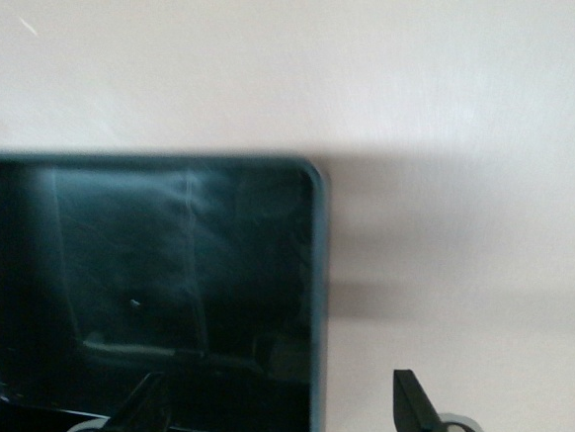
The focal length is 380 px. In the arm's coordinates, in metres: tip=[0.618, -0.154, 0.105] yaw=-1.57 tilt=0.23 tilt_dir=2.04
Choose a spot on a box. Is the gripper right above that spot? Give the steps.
Box: pixel (157, 298)
Spot straight below the gripper: (322, 290)
Gap right in the image: about -0.129 m
Gap up in the image: about -0.014 m
Image right, in the arm's axes = (cos(yaw), sin(yaw)) = (cos(-1.57), sin(-1.57)) = (0.001, -1.000)
Image up, in the arm's axes = (-sin(yaw), cos(yaw)) = (1.000, 0.001)
Move = gap right * image right + gap up * image up = -0.129 * (0.001, -1.000) + (-0.014) * (1.000, 0.001) = (-0.014, 0.129) m
Target = tip + move = (0.618, -0.154) + (-0.014, 0.129) = (0.604, -0.025) m
Distance to move = sqrt((-0.014)^2 + 0.129^2) = 0.130 m
Lined up (within 0.02 m)? 0.130 >= 0.02, so no
